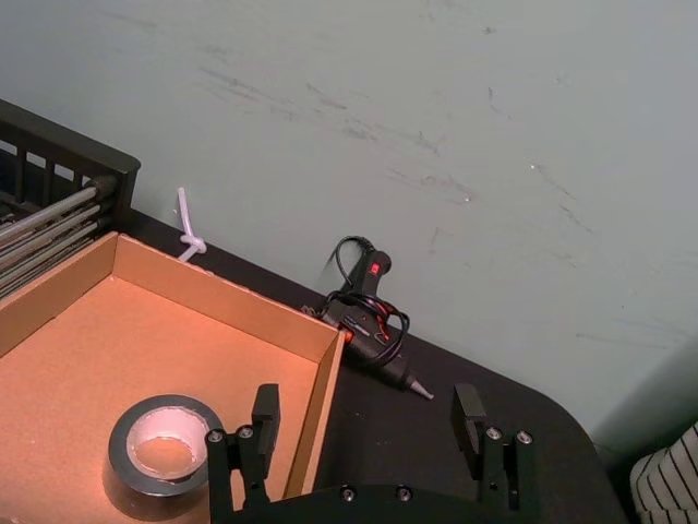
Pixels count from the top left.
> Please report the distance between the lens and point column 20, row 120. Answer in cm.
About 31.9 cm.
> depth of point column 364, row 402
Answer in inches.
13.8 in.
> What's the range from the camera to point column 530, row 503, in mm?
Approximately 137 mm.
